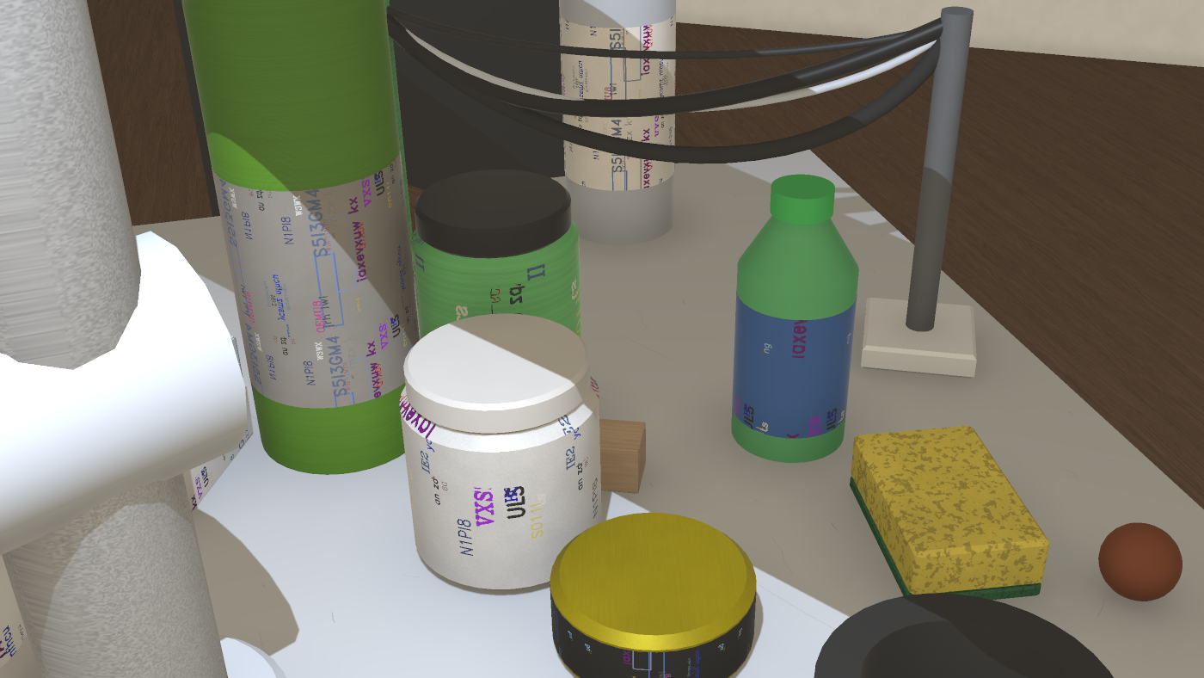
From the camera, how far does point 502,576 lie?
557mm

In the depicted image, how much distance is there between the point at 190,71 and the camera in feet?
5.47

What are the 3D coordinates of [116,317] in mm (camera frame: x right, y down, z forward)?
(-138, -6, 363)

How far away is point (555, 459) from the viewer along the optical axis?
53.6 cm

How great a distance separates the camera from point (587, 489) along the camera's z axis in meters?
0.56

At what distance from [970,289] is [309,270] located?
182.5cm

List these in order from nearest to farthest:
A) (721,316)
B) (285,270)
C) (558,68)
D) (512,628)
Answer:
(512,628)
(285,270)
(721,316)
(558,68)

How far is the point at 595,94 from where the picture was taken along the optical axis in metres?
0.82

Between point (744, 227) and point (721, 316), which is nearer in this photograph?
point (721, 316)

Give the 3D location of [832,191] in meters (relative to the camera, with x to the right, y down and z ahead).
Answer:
(0.108, -0.069, 0.600)

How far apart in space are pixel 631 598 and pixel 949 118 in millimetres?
319

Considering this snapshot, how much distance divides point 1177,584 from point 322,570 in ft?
1.25

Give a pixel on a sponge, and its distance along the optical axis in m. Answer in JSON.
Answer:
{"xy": [947, 514], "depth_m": 0.561}

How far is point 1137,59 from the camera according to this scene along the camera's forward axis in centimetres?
331.9

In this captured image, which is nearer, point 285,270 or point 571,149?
point 285,270

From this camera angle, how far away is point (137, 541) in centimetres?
39.3

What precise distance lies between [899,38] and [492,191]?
22.6cm

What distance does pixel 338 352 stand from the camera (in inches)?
24.18

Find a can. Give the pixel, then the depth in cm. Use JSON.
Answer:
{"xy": [653, 600], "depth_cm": 51.0}
